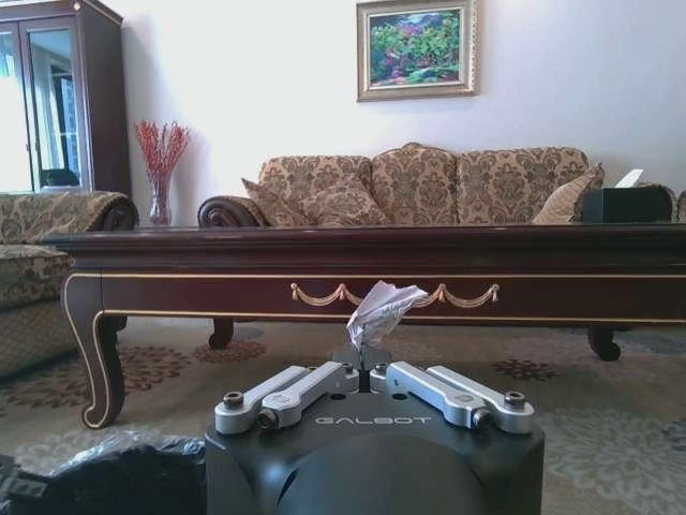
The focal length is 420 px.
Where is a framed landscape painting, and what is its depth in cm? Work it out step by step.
Position in the image: (415, 45)
Opposite edges: (358, 50), (476, 50)
Apparent span = 476 - 358 = 118 px
True span ≈ 79.0 cm
Distance from the camera = focal length × true span / apparent span = 420 × 79.0 / 118 = 281.2 cm
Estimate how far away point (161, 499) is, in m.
0.387
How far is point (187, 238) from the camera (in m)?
0.953
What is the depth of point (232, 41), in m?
3.047
